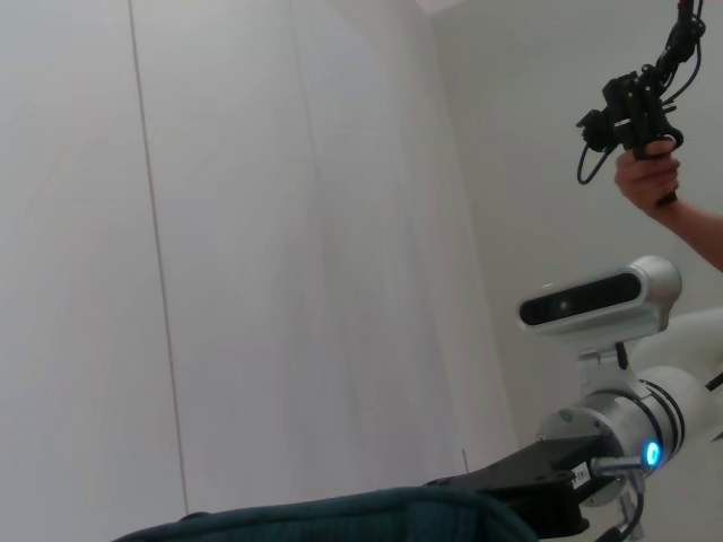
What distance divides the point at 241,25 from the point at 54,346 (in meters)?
0.554

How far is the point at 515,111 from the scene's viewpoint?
5.420 feet

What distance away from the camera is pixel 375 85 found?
131.4cm

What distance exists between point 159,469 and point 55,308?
16.7cm

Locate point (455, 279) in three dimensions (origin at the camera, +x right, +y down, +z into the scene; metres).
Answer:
(0.213, 0.011, 1.440)

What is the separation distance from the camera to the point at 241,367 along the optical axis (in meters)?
0.739

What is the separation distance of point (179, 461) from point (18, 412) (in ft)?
0.540

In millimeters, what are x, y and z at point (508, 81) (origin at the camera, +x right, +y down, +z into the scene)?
(374, -465, 1671)

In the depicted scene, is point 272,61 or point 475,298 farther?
point 475,298

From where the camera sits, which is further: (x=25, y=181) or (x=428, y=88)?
(x=428, y=88)

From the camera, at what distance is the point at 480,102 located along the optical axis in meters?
1.700

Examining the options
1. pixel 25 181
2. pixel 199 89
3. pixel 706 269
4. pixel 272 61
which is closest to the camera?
pixel 25 181

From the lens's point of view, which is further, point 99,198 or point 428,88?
point 428,88

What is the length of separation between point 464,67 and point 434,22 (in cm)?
16.1

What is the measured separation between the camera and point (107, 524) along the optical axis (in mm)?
545

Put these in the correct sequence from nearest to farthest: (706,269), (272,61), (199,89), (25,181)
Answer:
(25,181) < (199,89) < (272,61) < (706,269)

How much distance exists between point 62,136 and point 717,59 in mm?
1370

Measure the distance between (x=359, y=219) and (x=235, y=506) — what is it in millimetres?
539

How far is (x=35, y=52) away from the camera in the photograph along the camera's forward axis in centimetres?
60.5

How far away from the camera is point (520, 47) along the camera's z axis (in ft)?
5.478

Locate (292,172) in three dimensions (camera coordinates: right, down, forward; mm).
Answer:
(-85, -140, 943)

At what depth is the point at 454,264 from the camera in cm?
145.9

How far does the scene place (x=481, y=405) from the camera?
1375mm
